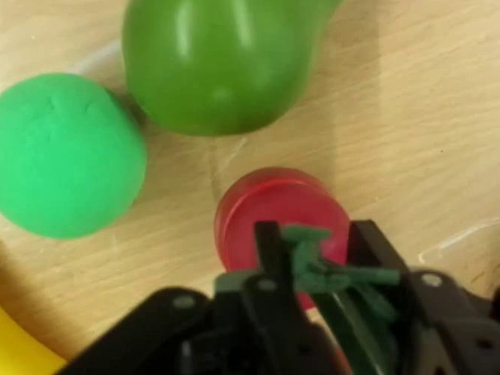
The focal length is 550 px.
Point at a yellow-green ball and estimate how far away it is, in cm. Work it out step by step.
Pixel: (59, 145)
Endpoints: (7, 88), (109, 224)
Span in pixels = √((109 - 7)² + (224 - 88)²) = 170 px
Actual span ≈ 5.8 cm
Depth = focal length · actual span / span in pixels = 550 · 5.8 / 170 = 18.8 cm
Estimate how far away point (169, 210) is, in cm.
24.5
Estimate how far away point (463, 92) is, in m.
0.224
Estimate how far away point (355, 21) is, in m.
0.222
